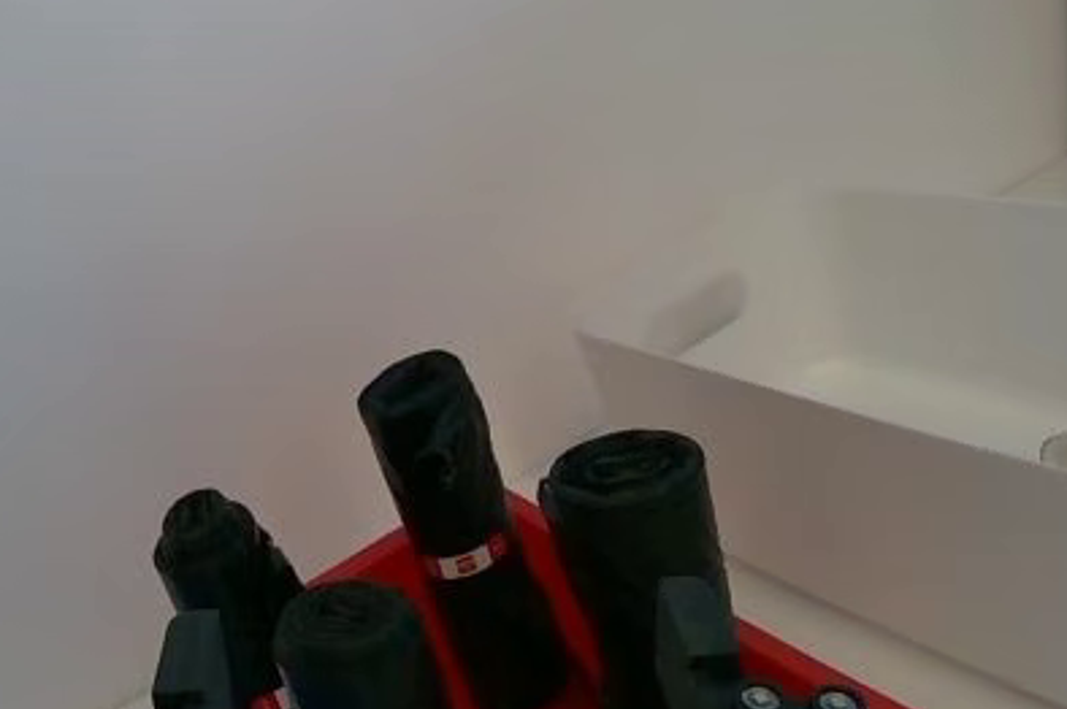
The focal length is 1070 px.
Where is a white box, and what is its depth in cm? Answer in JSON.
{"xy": [870, 355], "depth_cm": 60.8}
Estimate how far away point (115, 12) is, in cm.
48.0
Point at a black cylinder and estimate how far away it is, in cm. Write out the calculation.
Pixel: (421, 409)
Opposite edges: (419, 554), (510, 520)
Size in the image = sqrt((510 - 419)^2 + (554 - 520)^2) = 97 px
Real size ≈ 3.9 cm
Depth = focal length * real size / size in the image = 1070 * 3.9 / 97 = 43.0 cm
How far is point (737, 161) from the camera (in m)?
0.681
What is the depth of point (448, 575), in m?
0.421
